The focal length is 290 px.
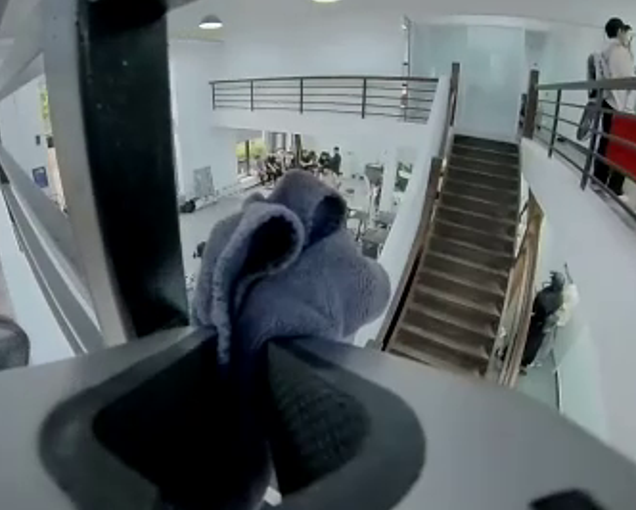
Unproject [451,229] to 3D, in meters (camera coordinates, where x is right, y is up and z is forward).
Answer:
(1.955, 0.319, 4.296)

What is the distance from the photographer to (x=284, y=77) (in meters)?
5.973

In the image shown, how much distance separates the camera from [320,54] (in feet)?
18.363

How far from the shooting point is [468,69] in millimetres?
5596

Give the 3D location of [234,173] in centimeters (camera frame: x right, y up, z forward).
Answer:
(-270.3, 266.7, 902.0)

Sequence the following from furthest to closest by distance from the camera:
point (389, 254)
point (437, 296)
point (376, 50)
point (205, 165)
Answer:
point (205, 165)
point (376, 50)
point (437, 296)
point (389, 254)

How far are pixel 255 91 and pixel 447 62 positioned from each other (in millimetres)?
4695

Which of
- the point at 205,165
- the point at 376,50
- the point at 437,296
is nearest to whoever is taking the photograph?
the point at 437,296

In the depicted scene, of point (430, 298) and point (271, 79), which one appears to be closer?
point (430, 298)

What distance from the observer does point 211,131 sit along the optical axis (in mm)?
7542

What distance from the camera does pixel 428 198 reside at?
3.918m

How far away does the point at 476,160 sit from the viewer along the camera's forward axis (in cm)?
469.8

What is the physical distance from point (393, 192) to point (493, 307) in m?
3.138

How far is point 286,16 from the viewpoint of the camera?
5.237 m

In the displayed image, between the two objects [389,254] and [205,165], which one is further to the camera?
[205,165]

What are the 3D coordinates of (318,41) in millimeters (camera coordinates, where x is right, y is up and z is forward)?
(271, 4712, 5466)

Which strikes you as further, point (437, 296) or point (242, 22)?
point (242, 22)

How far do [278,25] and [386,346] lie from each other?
7.033 meters

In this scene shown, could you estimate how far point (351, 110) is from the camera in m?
5.803

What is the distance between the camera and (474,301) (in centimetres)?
381.7

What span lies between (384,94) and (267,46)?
322.3cm

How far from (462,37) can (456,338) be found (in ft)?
20.118

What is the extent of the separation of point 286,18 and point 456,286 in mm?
6420
